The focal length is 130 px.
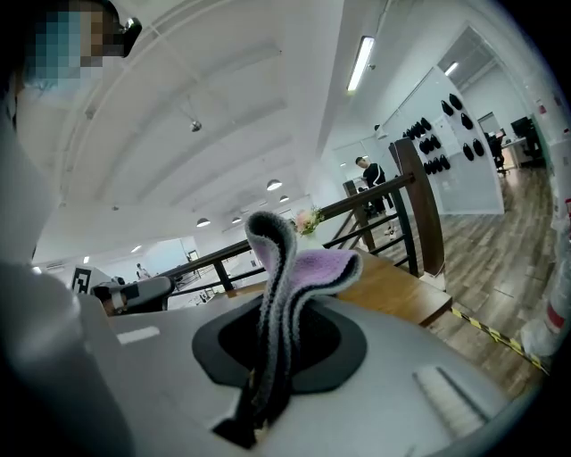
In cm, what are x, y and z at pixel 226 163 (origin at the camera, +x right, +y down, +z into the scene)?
(-216.4, -234.7, 463.4)

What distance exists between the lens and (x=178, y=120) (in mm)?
2318

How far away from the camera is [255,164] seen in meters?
5.247

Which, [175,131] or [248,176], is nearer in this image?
[175,131]

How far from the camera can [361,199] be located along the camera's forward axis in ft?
3.261

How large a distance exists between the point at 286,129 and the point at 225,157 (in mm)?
2368

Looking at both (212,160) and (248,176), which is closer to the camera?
(212,160)

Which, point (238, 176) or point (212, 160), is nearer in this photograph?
point (212, 160)

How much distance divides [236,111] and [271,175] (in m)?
3.022

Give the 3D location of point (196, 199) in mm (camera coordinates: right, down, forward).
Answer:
(-4037, -1233, 5628)

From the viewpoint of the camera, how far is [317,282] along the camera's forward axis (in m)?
0.087

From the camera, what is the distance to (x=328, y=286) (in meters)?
0.087

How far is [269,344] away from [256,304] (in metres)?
0.028

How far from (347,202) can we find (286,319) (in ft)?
3.572

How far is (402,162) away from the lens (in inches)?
39.57

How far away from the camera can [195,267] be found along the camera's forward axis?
119.8 centimetres

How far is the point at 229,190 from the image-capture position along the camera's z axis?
5758 mm

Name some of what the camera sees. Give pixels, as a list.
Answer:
- lilac cloth [308, 268]
